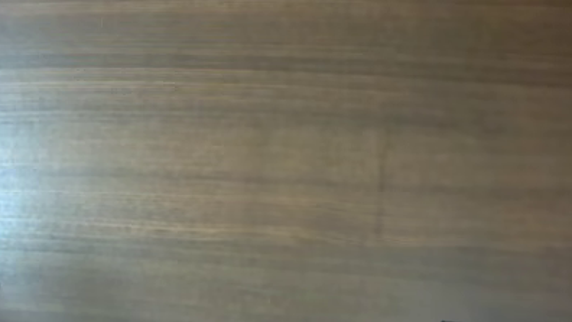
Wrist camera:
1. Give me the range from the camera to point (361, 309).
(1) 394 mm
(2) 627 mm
1
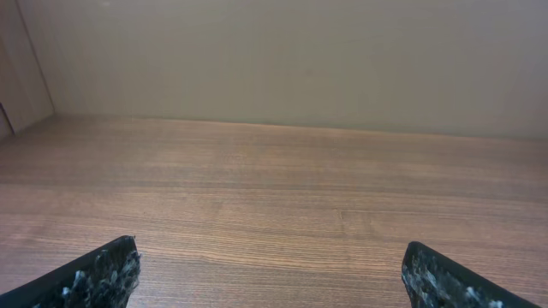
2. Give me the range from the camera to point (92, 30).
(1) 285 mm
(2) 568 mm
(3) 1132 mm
2
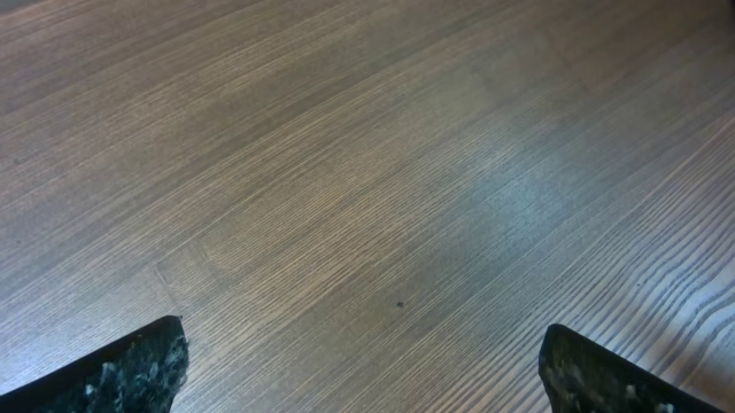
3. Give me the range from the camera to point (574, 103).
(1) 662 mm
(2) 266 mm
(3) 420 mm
3
